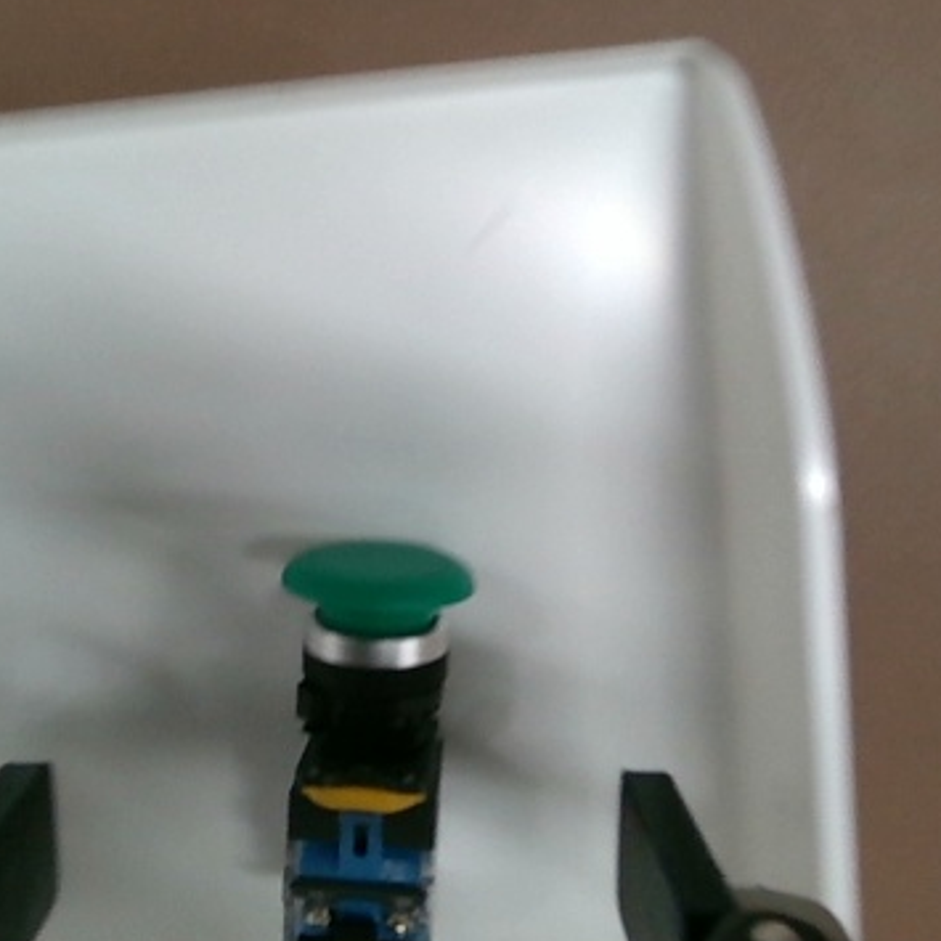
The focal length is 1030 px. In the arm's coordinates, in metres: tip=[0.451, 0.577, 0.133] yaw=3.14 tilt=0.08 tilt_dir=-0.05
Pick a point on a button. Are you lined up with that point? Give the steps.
Button: pixel (369, 717)
Where the gripper would land: (376, 703)
Error right in the picture ~ -0.001 m
Error up in the picture ~ -0.003 m
Picture right, in the arm's axes = (cos(yaw), sin(yaw)) = (cos(3.14), sin(3.14)) = (-1.000, 0.002)
Picture up, in the arm's axes = (-sin(yaw), cos(yaw)) = (-0.002, -1.000)
Move = error right * picture right + error up * picture up = -0.001 * (-1.000, 0.002) + (-0.003) * (-0.002, -1.000) = (0.001, 0.003) m
Target = tip + move = (0.451, 0.577) + (0.001, 0.003) = (0.452, 0.580) m
Distance to move = sqrt(0.001**2 + 0.003**2) = 0.003 m
Lined up (within 0.02 m)? 0.003 < 0.02, so yes
